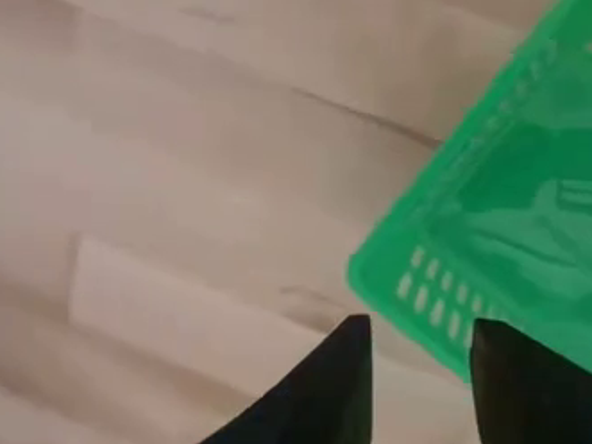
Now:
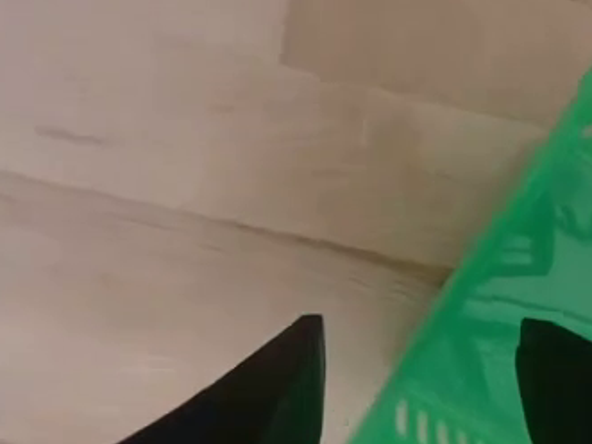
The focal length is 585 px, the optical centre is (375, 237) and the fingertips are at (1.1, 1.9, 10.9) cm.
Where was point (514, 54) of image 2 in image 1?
out of view
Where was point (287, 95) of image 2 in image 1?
[365, 0]
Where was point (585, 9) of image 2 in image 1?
out of view
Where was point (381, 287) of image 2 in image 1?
[415, 159]
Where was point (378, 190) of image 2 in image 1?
[421, 80]
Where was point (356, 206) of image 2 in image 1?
[403, 91]
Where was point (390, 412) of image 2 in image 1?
[409, 250]
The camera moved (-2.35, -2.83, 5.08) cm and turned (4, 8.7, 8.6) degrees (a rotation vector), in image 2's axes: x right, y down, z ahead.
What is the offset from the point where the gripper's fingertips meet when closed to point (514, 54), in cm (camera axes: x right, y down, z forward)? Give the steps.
Match in image 1: out of view, so can't triangulate
Estimated depth ~ 16.0 cm
Right of the camera = (x - centre x) * depth / focal length = (514 - 375) * 16.0 / 585 = 3.8 cm
Down from the camera = (y - centre y) * depth / focal length = (54 - 237) * 16.0 / 585 = -5.0 cm
From the fingertips = (right, down, depth) - fingertips = (3.8, -5.0, 16.0) - (1.1, 1.9, 10.9) = (2.7, -6.9, 5.1) cm
Between the fingers? no
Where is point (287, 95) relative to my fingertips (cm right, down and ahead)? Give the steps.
Match in image 1: (365, 0)
Lens distortion: small
Without the rotation = (365, 0) rotated by (-4, -8.7, -8.6) degrees = (245, 53)
Shift in x = 245 - 287 = -42 px
Pixels from centre = 245 - 375 = -130 px
Depth = (focal length * move right - pixels from centre * move ahead) / shift = (585 * (-2.35) - (-130) * 5.08) / (-42) = (-1374.75 - (-660.4)) / (-42) = -714.35 / (-42) = 17.0 cm
Right of the camera = (x - centre x) * depth / focal length = (287 - 375) * 17.0 / 585 = -2.6 cm
Down from the camera = (y - centre y) * depth / focal length = (95 - 237) * 17.0 / 585 = -4.1 cm
From the fingertips = (right, down, depth) - fingertips = (-2.6, -4.1, 17.0) - (1.1, 1.9, 10.9) = (-3.7, -6.0, 6.1) cm
Between the fingers? no
